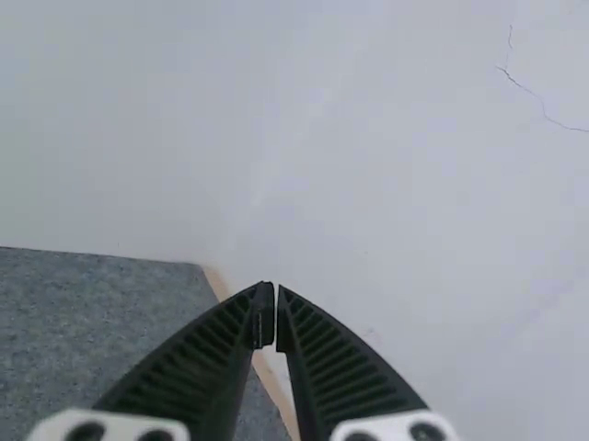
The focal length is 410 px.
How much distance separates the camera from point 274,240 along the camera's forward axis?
0.640 metres

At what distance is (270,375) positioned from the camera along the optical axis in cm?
61.5

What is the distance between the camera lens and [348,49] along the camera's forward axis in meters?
0.525

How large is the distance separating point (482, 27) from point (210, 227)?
48.1cm

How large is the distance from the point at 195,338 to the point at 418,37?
0.478 m

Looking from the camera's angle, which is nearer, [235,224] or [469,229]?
[469,229]

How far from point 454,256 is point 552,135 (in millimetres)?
161

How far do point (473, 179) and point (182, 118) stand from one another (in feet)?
1.194

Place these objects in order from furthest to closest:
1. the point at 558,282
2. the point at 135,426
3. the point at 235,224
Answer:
the point at 235,224 > the point at 558,282 > the point at 135,426

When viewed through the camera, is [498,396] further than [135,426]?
Yes

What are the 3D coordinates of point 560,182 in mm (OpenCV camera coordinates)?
(258, -39, 417)

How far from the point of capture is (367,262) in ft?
1.789

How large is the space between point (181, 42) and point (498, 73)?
1.141 ft

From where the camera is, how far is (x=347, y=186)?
55.5cm

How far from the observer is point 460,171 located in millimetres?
471

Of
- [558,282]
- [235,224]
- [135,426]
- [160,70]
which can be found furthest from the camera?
[235,224]

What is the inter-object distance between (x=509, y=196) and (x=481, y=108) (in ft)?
0.325

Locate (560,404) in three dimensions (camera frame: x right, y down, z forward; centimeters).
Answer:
(25.9, 18.5, 41.7)

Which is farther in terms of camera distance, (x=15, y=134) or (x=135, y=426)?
(x=15, y=134)

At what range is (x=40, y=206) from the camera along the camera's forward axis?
0.530 m

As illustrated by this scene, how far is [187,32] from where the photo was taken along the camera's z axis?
466 mm

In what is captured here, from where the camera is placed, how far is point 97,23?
1.385 feet

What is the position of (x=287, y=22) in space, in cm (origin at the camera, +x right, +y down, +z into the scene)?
(-1.9, -24.1, 50.5)
